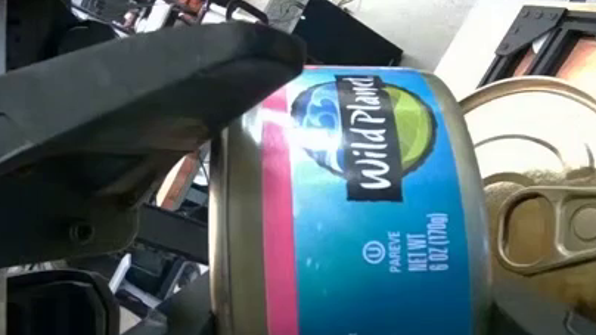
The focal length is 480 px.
Prompt: How far into the scene is the spot at pixel (x=329, y=154), counting from the camera? [meters]
Response: It's about 0.079 meters away.

Prompt: Of the gold pull-tab lid located at (x=576, y=226) and the blue-and-pink labelled tin located at (x=338, y=257), which sits deeper in the scene?
Response: I'd go with the gold pull-tab lid.

Prompt: Measure the straight-line distance from the spot at pixel (x=53, y=95) to the spot at pixel (x=331, y=250). [meters]
Response: Estimated: 0.047 meters.

Prompt: Tell me the distance between the camera and the spot at pixel (x=272, y=261). [meters]
Response: I'd estimate 0.074 meters.

Prompt: Please determine how far apart the gold pull-tab lid located at (x=576, y=226) and the blue-and-pink labelled tin located at (x=338, y=257) are. [meters]
Response: 0.056 meters or so.

Prompt: how far between the spot at pixel (x=387, y=201) and the spot at pixel (x=28, y=166)
[meters]
Response: I'd say 0.059 meters.

Prompt: Could you estimate how far the spot at pixel (x=28, y=166) is from the camera? [meters]
Response: Around 0.079 meters.

Prompt: Guess how far the spot at pixel (x=590, y=188) is from the lens. [meters]
Response: Its depth is about 0.097 meters.

